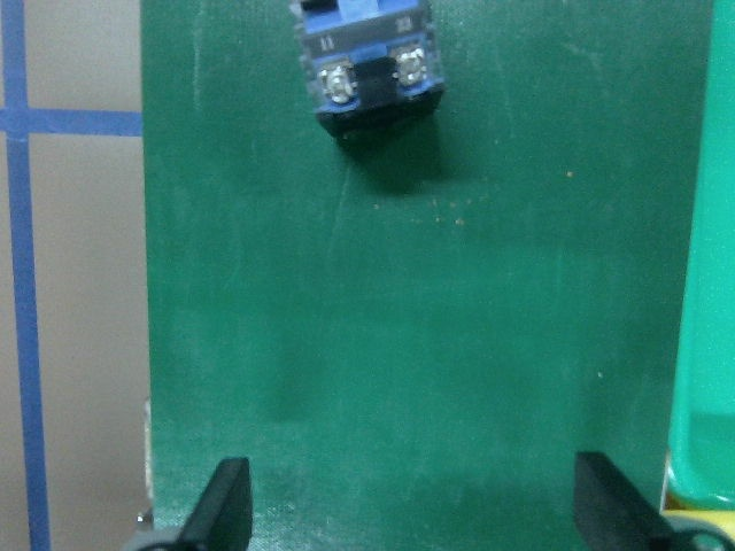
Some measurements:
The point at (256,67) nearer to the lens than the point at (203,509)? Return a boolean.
False

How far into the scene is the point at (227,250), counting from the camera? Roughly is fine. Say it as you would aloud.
One hundred fifty-two millimetres

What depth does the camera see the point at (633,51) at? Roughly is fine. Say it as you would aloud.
One hundred thirty-seven millimetres

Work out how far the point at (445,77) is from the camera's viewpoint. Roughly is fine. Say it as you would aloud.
One hundred forty-two millimetres

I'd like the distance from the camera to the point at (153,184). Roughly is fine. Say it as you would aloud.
One hundred fifty millimetres

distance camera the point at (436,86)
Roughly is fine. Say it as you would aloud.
One hundred twenty-one millimetres

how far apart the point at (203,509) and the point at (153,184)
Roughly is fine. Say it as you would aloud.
Eighty-eight millimetres

